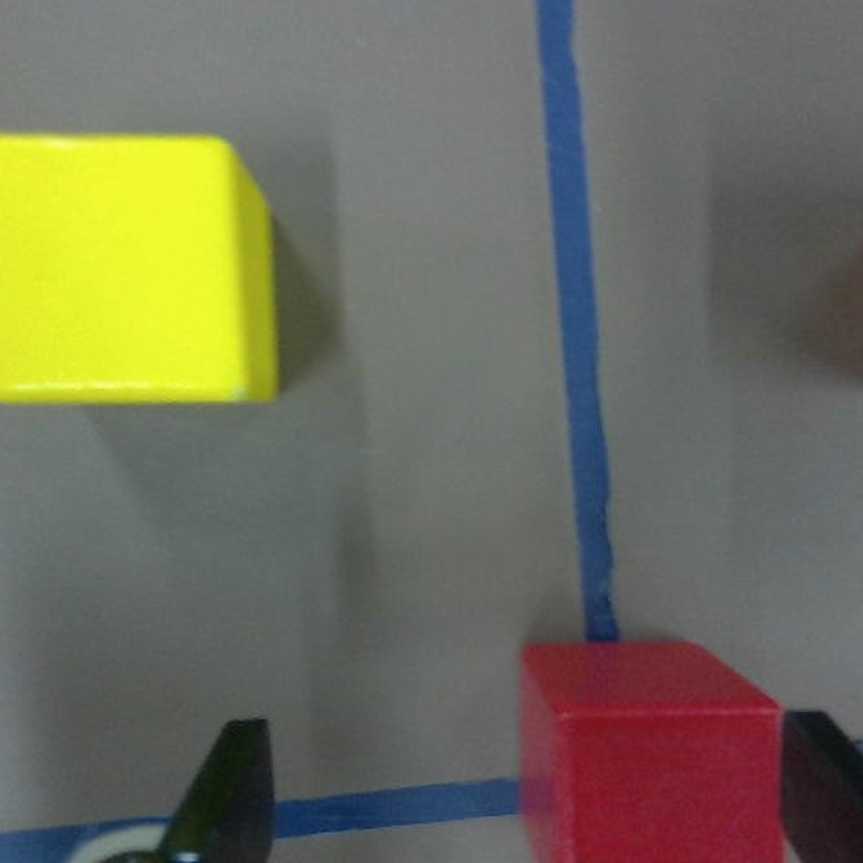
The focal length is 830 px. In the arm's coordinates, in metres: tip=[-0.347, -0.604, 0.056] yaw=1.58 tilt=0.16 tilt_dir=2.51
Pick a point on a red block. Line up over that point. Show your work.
Red block: pixel (651, 747)
Spot straight below the gripper: (483, 659)
Error right in the picture ≈ 0.029 m
Error up in the picture ≈ -0.007 m
Picture right, in the arm's axes = (cos(yaw), sin(yaw)) = (cos(1.58), sin(1.58)) = (-0.009, 1.000)
Picture up, in the arm's axes = (-sin(yaw), cos(yaw)) = (-1.000, -0.009)
Move = error right × picture right + error up × picture up = 0.029 × (-0.009, 1.000) + (-0.007) × (-1.000, -0.009) = (0.007, 0.029) m
New position = tip + move = (-0.347, -0.604) + (0.007, 0.029) = (-0.340, -0.575) m
Length of the move = √(0.007² + 0.029²) = 0.030 m
Already lined up (within 0.02 m)? 0.030 ≥ 0.02, so no
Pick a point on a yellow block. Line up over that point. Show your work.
Yellow block: pixel (123, 247)
Spot straight below the gripper: (483, 659)
Error right in the picture ≈ -0.072 m
Error up in the picture ≈ 0.095 m
Picture right, in the arm's axes = (cos(yaw), sin(yaw)) = (cos(1.58), sin(1.58)) = (-0.009, 1.000)
Picture up, in the arm's axes = (-sin(yaw), cos(yaw)) = (-1.000, -0.009)
Move = error right × picture right + error up × picture up = -0.072 × (-0.009, 1.000) + 0.095 × (-1.000, -0.009) = (-0.094, -0.073) m
New position = tip + move = (-0.347, -0.604) + (-0.094, -0.073) = (-0.441, -0.677) m
Length of the move = √((-0.094)² + (-0.073)²) = 0.119 m
Already lined up (within 0.02 m)? 0.119 ≥ 0.02, so no
